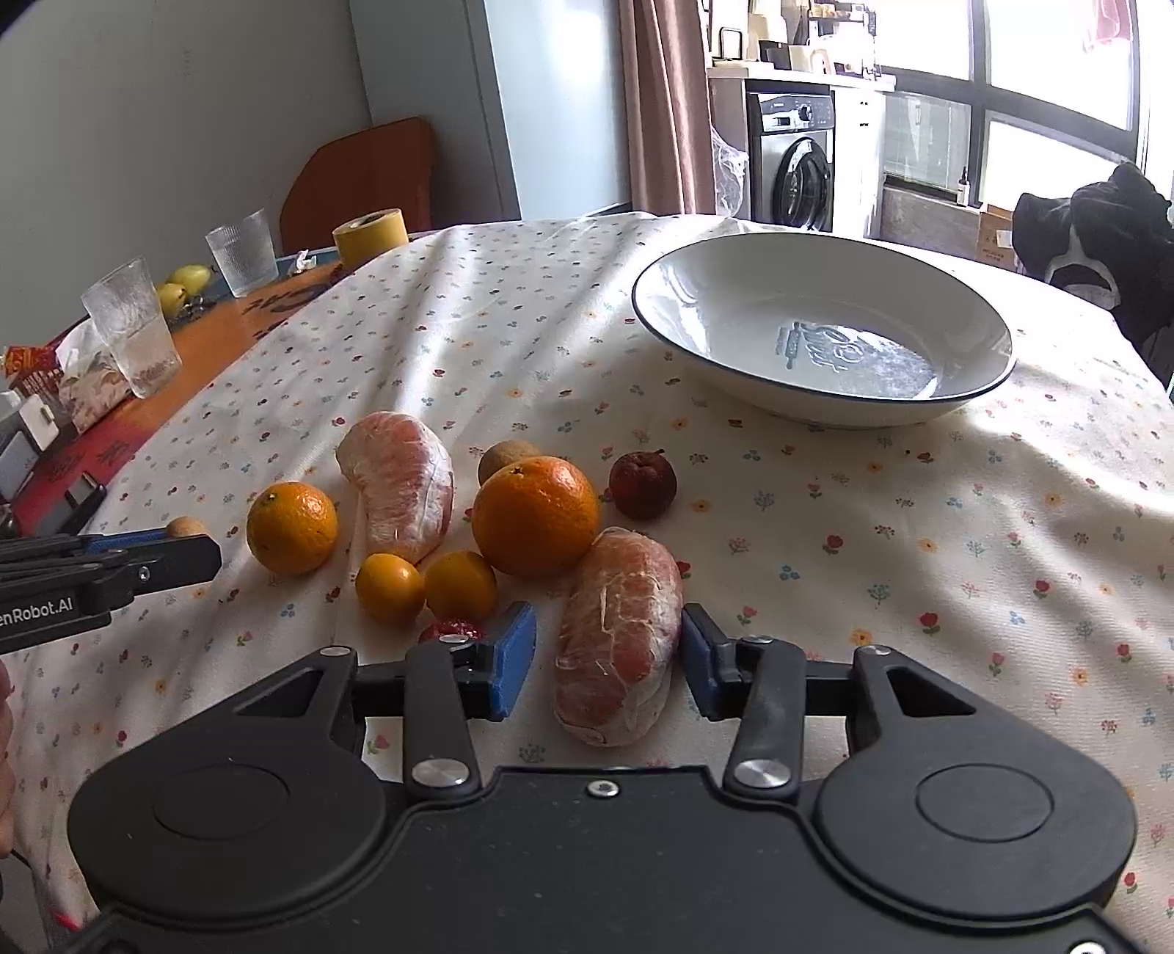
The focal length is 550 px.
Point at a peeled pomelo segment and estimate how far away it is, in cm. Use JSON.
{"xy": [616, 630], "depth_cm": 14.7}
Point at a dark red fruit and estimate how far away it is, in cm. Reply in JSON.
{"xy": [644, 483], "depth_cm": 19.8}
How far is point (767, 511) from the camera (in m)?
0.20
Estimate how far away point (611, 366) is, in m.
0.28
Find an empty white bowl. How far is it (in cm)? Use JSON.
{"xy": [734, 243], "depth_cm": 32.3}
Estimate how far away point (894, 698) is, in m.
0.07
